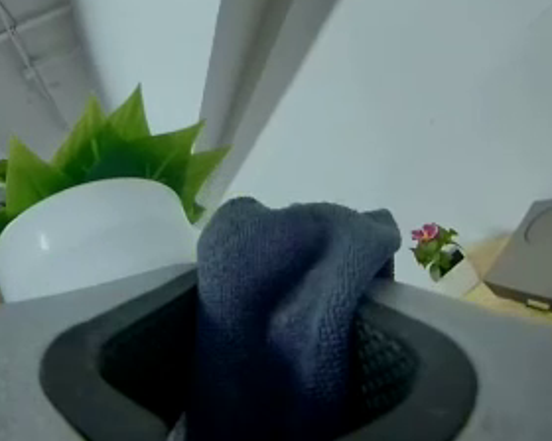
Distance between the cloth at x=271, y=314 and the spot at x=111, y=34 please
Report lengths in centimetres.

About 155.6 centimetres.

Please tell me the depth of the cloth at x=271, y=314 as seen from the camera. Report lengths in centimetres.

About 10.0 centimetres.

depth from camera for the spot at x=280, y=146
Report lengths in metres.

About 0.967 metres.

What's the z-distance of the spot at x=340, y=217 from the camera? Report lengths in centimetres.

About 10.1 centimetres.

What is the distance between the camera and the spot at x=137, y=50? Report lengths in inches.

About 37.8 inches.

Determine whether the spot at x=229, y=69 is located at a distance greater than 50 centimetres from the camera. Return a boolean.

True

